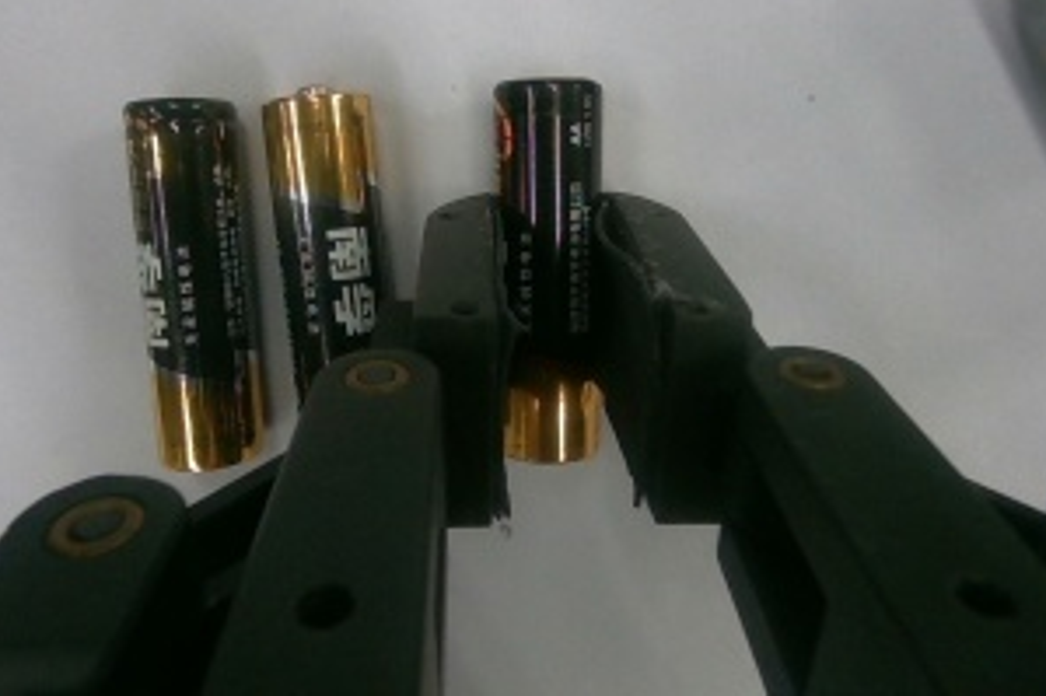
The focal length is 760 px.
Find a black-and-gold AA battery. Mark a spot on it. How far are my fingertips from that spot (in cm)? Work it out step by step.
Where the fingertips would meet: pixel (552, 320), depth ≈ 11.2 cm
Black-and-gold AA battery: pixel (197, 271), depth ≈ 9.8 cm
Forward = object depth - fingertip depth = 9.8 - 11.2 = -1.4 cm
Right of the fingertips ≈ -4.7 cm
Down from the fingertips ≈ -0.7 cm
Distance = √(forward² + right² + down²) = √((-1.4)² + (-4.7)² + (-0.7)²) = 5.0 cm
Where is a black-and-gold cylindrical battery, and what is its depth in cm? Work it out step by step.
Pixel: (547, 110)
Edges: (547, 78), (547, 459)
Apparent size = 459 - 78 = 381 px
Physical size ≈ 4.5 cm
Distance from the camera = focal length · physical size / apparent size = 760 · 4.5 / 381 = 9.0 cm
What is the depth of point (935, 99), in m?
0.103
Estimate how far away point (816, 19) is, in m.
0.102
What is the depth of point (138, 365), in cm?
11.3
